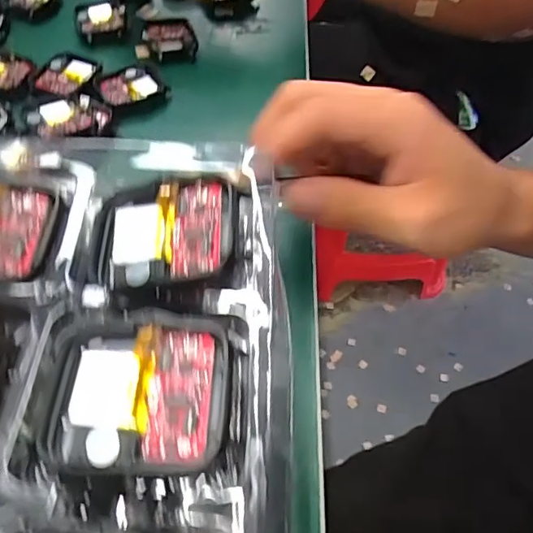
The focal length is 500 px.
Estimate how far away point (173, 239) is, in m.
0.143
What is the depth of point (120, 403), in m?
0.117
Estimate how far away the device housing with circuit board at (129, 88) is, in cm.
33.7
